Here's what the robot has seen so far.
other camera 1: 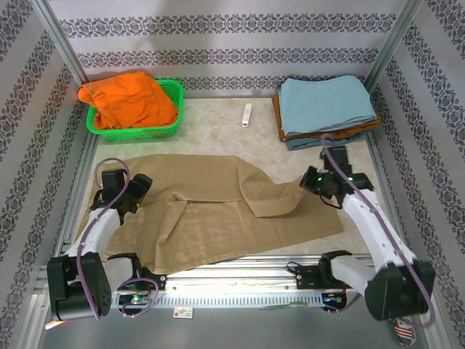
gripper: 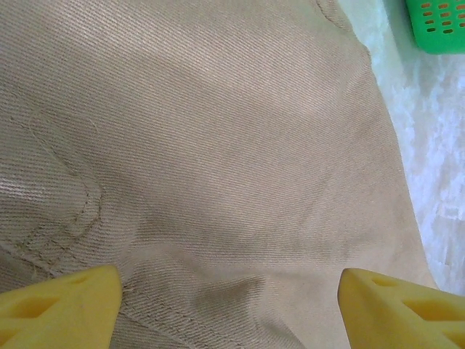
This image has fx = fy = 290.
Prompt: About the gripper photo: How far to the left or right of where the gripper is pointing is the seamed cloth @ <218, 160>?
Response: left 6 millimetres

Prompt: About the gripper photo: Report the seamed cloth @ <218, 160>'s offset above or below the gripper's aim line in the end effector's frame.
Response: up 13 millimetres

